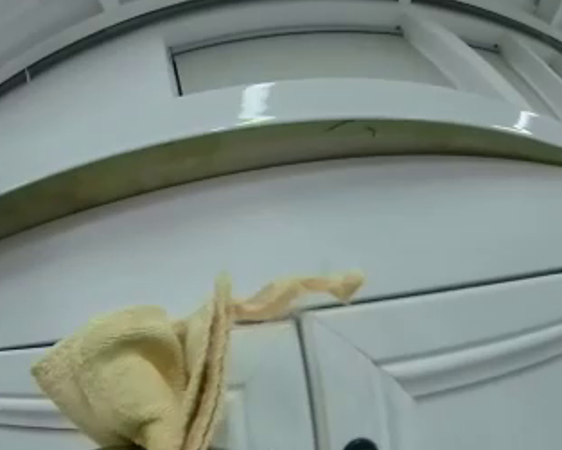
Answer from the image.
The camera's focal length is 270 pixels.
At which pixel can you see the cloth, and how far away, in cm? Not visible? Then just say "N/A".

(157, 397), 6.3cm

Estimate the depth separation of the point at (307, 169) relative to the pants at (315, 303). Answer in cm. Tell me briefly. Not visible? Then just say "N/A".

N/A

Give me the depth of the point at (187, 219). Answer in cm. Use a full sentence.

Seen from the camera, the point at (187, 219) lies at a depth of 15.6cm.

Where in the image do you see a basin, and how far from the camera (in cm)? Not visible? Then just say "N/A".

N/A

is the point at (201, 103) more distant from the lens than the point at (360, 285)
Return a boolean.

True

